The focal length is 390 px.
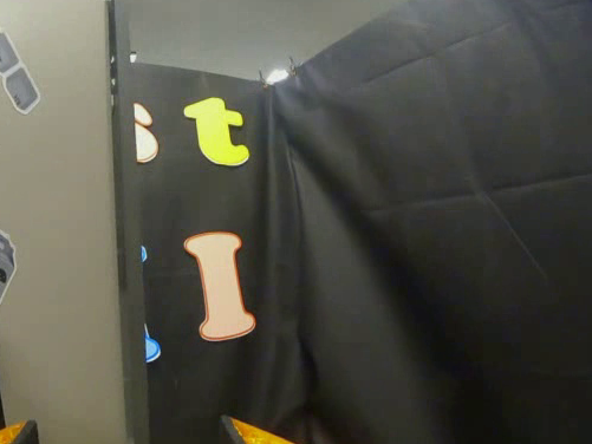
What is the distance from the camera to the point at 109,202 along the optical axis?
1.003ft

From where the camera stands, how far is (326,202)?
1099 millimetres

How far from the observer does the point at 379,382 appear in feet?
2.852

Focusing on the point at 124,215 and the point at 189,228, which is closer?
the point at 124,215

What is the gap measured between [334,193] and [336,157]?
0.115m

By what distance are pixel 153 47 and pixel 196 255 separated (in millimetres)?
852

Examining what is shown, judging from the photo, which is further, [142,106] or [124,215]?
[142,106]

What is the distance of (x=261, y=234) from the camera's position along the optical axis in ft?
3.647

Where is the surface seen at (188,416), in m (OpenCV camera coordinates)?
(-0.226, 0.547, 0.793)

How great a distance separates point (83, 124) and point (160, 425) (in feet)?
2.615

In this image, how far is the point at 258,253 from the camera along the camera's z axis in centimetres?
108.0

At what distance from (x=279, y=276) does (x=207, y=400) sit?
1.475ft

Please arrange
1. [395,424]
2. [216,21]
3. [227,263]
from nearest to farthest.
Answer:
[395,424] → [227,263] → [216,21]

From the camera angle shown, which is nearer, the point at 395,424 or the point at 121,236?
the point at 121,236

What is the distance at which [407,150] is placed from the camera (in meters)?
0.917

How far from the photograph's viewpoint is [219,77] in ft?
4.090

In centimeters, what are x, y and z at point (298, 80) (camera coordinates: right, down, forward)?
(5.3, -53.6, 121.9)

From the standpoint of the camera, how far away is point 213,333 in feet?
2.961

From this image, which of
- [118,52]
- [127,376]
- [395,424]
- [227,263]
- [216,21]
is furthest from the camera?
[216,21]

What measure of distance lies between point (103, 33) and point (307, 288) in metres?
0.912

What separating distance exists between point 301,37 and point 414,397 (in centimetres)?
134.6

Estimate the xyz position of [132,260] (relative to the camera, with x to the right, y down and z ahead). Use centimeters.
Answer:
(-14.5, 3.9, 31.1)

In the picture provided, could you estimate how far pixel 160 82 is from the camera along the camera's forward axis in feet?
3.549
